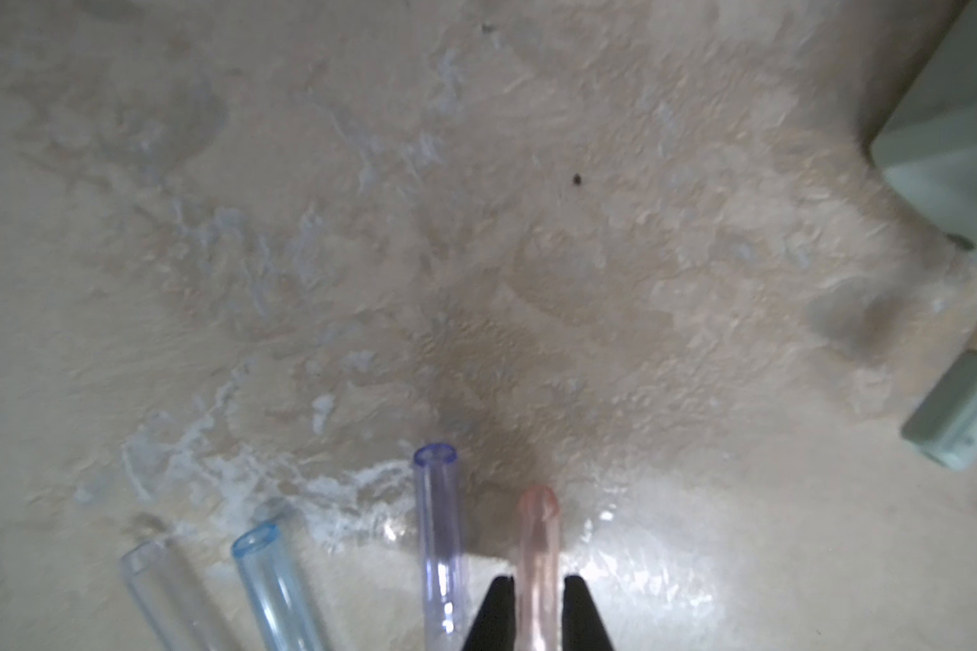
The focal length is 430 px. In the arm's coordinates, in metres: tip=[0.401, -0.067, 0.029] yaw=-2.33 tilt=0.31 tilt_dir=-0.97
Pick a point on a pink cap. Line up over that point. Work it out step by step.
Pink cap: pixel (538, 536)
Going straight down, the gripper lands at: (541, 569)
Gap right in the image ≈ -0.001 m
Gap up in the image ≈ 0.010 m
Image right, in the arm's axes = (cos(yaw), sin(yaw)) = (cos(-2.33), sin(-2.33)) = (-0.688, -0.725)
Image up, in the arm's axes = (-sin(yaw), cos(yaw)) = (0.725, -0.688)
Move = gap right × image right + gap up × image up = -0.001 × (-0.688, -0.725) + 0.010 × (0.725, -0.688) = (0.008, -0.006) m
New position = tip + move = (0.401, -0.067) + (0.008, -0.006) = (0.409, -0.073) m
Distance to move = √(0.008² + (-0.006)²) = 0.010 m
Lined up before moving (within 0.02 m)? 0.010 < 0.02, so yes
